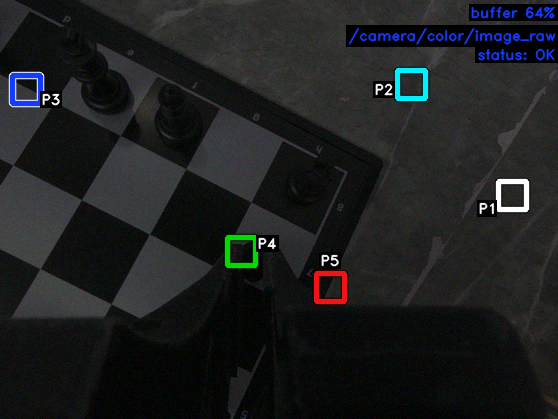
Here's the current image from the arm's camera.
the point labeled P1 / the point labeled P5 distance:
111 mm
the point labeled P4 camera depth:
133 mm
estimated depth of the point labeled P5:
181 mm
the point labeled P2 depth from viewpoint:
204 mm
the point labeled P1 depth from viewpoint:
202 mm
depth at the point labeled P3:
158 mm
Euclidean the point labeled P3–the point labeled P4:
119 mm
